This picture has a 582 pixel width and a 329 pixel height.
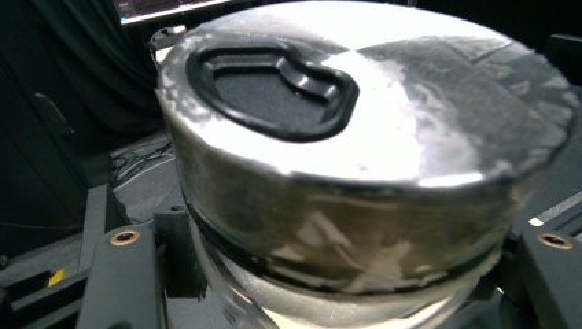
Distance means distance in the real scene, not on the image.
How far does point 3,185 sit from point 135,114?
91.6cm

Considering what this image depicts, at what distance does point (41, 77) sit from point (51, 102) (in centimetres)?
22.7

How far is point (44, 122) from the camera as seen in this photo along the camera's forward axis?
1217 millimetres

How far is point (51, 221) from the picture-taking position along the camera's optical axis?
1433 millimetres

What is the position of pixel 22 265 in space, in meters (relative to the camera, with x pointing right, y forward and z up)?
(-1.305, 1.438, -0.488)

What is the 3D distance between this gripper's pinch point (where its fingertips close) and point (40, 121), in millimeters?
1509

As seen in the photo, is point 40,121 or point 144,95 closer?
point 40,121

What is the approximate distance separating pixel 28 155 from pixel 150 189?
2.157 feet

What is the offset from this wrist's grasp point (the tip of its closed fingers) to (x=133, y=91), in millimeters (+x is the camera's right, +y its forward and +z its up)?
(-1051, 1848, 496)

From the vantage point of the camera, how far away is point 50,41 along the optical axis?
63.17 inches

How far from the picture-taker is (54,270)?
1395 millimetres

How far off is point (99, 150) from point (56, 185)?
0.585 meters

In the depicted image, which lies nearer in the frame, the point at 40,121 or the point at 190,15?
the point at 40,121

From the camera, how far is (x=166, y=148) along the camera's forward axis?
2.180 meters

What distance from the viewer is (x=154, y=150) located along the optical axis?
2189 millimetres

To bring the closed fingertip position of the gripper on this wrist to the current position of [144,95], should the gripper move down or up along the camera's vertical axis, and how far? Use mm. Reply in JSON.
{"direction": "up", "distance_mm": 480}

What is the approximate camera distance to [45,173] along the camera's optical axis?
131.0cm

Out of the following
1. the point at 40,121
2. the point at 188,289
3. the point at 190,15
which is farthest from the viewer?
the point at 190,15

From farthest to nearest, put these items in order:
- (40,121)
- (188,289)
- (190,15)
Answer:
(190,15), (40,121), (188,289)

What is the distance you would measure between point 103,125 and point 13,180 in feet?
2.534

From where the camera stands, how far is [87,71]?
1.774 meters

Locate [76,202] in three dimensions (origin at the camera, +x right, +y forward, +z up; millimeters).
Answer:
(-1049, 1442, -182)

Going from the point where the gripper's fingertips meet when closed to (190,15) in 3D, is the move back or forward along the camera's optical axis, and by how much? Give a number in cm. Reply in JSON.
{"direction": "forward", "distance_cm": 163.3}

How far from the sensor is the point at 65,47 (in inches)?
65.28

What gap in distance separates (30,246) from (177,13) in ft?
4.698

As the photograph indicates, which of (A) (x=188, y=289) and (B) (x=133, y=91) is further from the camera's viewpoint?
(B) (x=133, y=91)

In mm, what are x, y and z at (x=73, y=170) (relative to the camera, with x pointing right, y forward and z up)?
(-1000, 1357, -27)
